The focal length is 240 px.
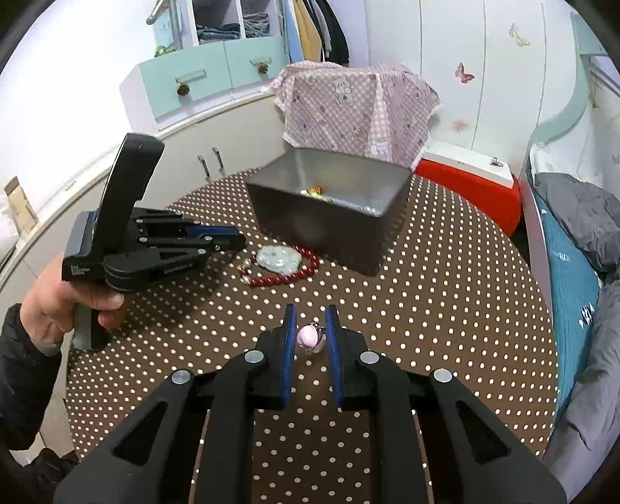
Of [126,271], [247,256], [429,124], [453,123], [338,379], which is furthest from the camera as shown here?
[429,124]

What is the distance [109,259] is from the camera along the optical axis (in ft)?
0.373

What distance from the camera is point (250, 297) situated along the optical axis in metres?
0.209

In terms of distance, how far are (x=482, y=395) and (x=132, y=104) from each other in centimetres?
125.3

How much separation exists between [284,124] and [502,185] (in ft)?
3.854

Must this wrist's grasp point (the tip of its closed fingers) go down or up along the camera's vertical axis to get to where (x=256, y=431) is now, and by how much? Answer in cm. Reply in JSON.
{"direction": "down", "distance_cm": 8.4}

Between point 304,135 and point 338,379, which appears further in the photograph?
point 304,135

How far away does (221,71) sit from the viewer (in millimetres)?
724

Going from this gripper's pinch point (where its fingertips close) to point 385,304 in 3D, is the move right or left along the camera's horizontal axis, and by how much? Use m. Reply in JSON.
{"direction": "right", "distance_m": 0.062}

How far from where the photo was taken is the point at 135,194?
11.0 centimetres

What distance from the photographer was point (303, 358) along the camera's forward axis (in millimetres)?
165

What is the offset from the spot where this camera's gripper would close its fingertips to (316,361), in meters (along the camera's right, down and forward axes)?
(0.004, 0.043, 0.032)

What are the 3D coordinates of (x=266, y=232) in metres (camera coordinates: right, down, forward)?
(-0.047, -0.023, 0.263)

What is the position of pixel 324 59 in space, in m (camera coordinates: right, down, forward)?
(0.089, -1.079, 1.016)

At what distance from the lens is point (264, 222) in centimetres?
25.3

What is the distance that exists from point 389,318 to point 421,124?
1256 millimetres

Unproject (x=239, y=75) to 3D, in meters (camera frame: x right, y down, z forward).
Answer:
(-0.299, -0.766, 0.796)

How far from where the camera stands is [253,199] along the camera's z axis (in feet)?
0.772

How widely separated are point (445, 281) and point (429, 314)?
1.63 inches

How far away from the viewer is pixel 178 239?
18.2cm

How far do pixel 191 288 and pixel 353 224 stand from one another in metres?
0.170

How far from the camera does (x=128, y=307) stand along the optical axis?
8.24 inches

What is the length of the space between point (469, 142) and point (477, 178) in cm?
35.8

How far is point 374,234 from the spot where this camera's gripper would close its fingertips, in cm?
8.4

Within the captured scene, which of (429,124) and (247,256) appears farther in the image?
(429,124)

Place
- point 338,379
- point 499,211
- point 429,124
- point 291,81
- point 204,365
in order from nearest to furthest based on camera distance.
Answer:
1. point 338,379
2. point 204,365
3. point 291,81
4. point 499,211
5. point 429,124
